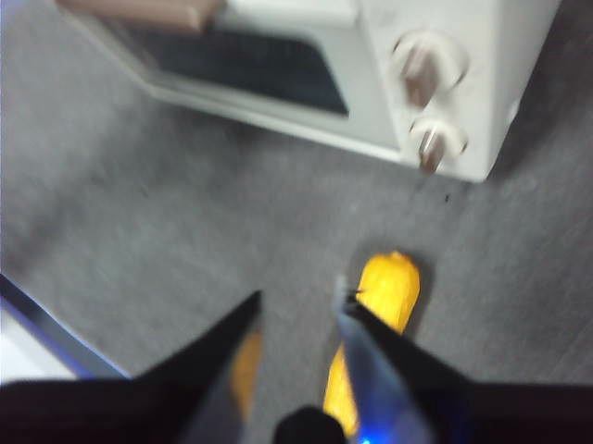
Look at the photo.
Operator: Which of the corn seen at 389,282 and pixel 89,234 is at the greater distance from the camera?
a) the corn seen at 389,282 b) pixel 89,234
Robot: b
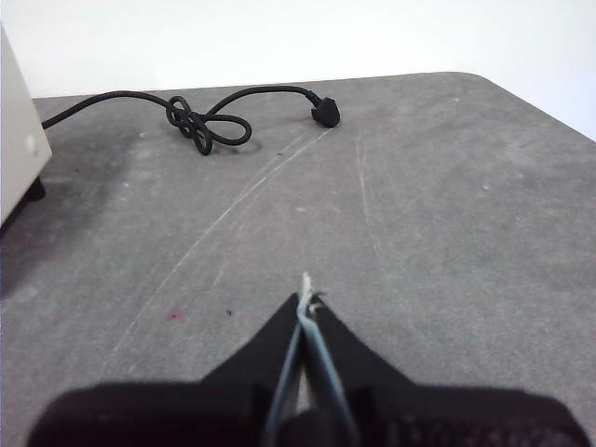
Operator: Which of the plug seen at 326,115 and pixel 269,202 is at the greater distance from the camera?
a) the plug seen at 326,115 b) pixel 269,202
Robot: a
